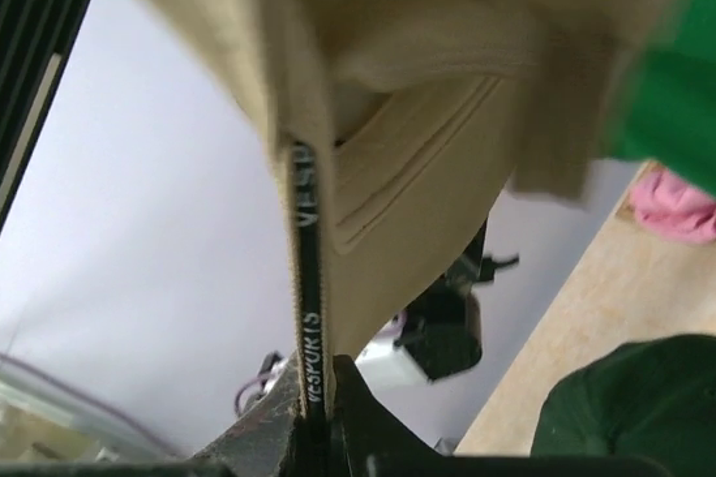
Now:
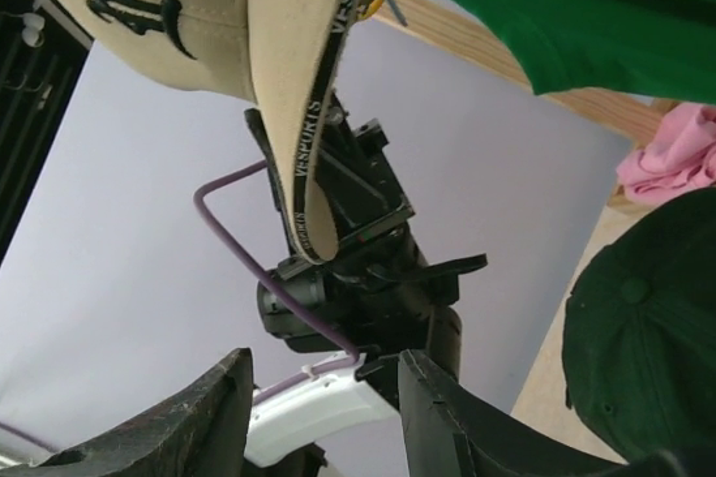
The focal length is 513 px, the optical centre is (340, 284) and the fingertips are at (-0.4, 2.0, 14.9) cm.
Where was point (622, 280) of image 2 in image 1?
[589, 433]
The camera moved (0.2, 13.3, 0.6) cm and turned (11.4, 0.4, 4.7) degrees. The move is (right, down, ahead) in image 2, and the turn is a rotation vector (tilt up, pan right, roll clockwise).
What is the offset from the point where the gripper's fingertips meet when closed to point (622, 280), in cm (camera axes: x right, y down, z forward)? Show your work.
Same point in image 1: (589, 433)
Lens distortion: small
Without the rotation = (589, 433) rotated by (-11.4, -0.4, -4.7) degrees = (621, 528)
Disparity in y = 528 - 280 = 248 px
Pixels from centre = 528 - 284 = 244 px
Depth = (focal length * move down - pixels from centre * move ahead) / disparity = (513 * 13.3 - 244 * 0.6) / 248 = (6822.9 - 146.4) / 248 = 6676.5 / 248 = 26.9 cm
Right of the camera ~ 15.0 cm
Down from the camera ~ -0.2 cm
From the fingertips = (right, down, depth) - fingertips = (15.0, -0.2, 26.9) - (-0.4, 2.0, 14.9) = (15.4, -2.2, 12.0) cm
Between the fingers? no
